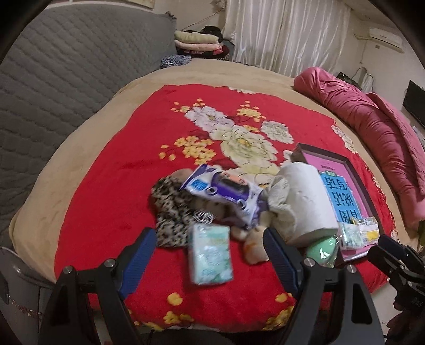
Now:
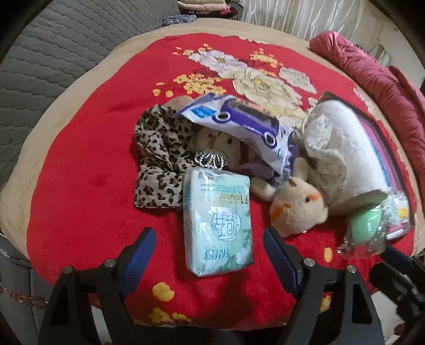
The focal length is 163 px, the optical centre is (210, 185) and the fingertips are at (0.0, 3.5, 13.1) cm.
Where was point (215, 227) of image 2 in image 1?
[207, 257]
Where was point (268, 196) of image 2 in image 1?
[242, 238]
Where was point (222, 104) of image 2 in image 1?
[212, 177]
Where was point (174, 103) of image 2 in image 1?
[179, 175]
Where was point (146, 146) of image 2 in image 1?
[162, 207]
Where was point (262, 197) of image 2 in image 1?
[238, 239]
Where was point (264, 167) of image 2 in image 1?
[239, 220]
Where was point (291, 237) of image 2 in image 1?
[259, 263]
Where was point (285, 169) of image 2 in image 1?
[253, 220]
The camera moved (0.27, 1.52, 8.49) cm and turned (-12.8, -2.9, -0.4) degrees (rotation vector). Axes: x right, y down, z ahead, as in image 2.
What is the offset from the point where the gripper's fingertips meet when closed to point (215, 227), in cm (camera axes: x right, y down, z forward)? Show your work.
Match in image 1: (207, 257)
Lens distortion: too large to triangulate
Depth by eye ~ 10.8 cm
Right of the camera = (x - centre x) * depth / focal length = (215 - 210) * 10.8 / 163 = 0.3 cm
Down from the camera = (y - centre y) * depth / focal length = (227 - 185) * 10.8 / 163 = 2.8 cm
Offset = (right, down, depth) - fingertips = (0.3, 2.8, 10.8) - (0.0, 3.5, 13.1) = (0.3, -0.7, -2.3) cm
Between the fingers? maybe
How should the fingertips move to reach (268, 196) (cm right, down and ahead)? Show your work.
Match in image 1: (242, 238)
Lens distortion: small
With the camera's turn undone = (242, 238) rotated by (12.8, 2.9, 0.4) degrees = (249, 200)
Shift in x = 249 - 268 = -19 px
Pixels from centre = 249 - 210 = 39 px
Depth = (focal length * move right - pixels from centre * move ahead) / shift = (163 * 0.27 - 39 * 8.49) / (-19) = (44.01 - 331.11) / (-19) = -287.1 / (-19) = 15.1 cm
Right of the camera ~ 5.6 cm
Down from the camera ~ 1.1 cm
Offset = (right, down, depth) - fingertips = (5.6, 1.1, 15.1) - (0.0, 3.5, 13.1) = (5.6, -2.4, 2.0) cm
Between the fingers? no
